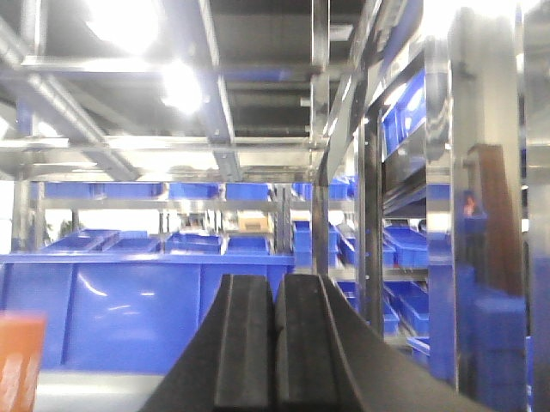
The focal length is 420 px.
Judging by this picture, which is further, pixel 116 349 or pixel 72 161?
pixel 72 161

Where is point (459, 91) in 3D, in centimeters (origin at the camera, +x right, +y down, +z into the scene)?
(10.0, -5.5, 23.1)

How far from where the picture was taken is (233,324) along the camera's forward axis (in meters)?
0.087

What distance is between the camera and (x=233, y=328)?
86mm

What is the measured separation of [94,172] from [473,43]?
869 millimetres

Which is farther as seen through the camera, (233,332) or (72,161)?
(72,161)

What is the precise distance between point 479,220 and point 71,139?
23.28 inches

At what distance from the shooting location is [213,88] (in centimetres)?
47.2

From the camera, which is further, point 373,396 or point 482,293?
point 482,293

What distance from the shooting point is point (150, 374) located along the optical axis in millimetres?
506

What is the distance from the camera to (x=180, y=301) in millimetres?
633

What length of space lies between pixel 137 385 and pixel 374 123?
0.677 m

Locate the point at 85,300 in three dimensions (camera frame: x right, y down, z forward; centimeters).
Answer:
(-27.4, 15.7, 62.9)

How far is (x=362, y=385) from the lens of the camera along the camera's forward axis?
0.068m

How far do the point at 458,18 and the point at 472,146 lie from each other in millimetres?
69

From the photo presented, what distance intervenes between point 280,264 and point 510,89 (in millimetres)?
471

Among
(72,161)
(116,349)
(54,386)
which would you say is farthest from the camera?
(72,161)

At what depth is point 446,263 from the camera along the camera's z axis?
241 millimetres

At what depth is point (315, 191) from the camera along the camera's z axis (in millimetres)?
831

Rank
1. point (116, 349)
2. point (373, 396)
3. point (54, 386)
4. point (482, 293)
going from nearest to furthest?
point (373, 396) → point (482, 293) → point (54, 386) → point (116, 349)

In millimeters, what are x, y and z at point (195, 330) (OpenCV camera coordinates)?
(-113, 200, 626)

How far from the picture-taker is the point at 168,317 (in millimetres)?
628

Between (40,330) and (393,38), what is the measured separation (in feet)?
1.290
